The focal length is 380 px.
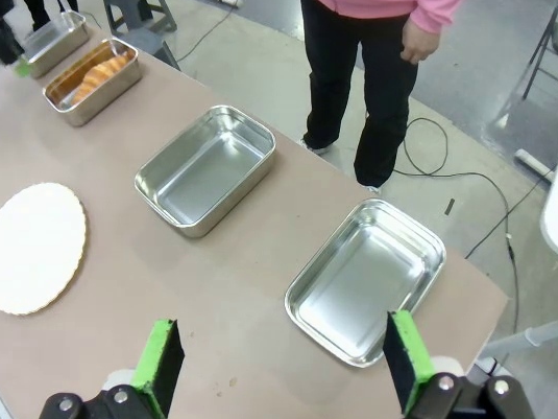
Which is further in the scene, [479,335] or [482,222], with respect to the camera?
[482,222]

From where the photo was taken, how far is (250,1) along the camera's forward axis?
2.306 meters

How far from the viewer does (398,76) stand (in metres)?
0.968

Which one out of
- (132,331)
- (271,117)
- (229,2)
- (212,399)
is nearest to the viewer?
(212,399)

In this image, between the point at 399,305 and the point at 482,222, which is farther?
the point at 482,222

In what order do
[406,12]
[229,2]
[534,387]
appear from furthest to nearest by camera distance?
1. [229,2]
2. [534,387]
3. [406,12]

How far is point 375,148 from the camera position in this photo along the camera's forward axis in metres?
1.294

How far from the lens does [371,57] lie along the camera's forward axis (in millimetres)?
938

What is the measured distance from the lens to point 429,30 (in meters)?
0.707

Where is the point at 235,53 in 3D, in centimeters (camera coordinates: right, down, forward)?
(-24.8, -90.5, 205.9)

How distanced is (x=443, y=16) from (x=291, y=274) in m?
0.613

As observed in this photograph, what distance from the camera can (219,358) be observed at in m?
0.433

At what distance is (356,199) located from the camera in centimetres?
52.3

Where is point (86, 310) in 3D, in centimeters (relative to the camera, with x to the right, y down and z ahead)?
(-26.9, 14.0, 46.5)

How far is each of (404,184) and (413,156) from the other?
0.166m

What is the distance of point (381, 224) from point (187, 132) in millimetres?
301

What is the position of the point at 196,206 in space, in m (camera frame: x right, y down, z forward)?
(-0.118, -0.005, 0.531)

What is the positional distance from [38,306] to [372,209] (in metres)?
0.486

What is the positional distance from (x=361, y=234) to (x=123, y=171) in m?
0.379

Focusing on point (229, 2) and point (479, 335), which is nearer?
point (479, 335)

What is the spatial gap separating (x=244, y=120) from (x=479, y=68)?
6.549ft

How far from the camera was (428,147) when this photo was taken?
5.476 feet

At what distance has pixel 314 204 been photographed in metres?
0.525
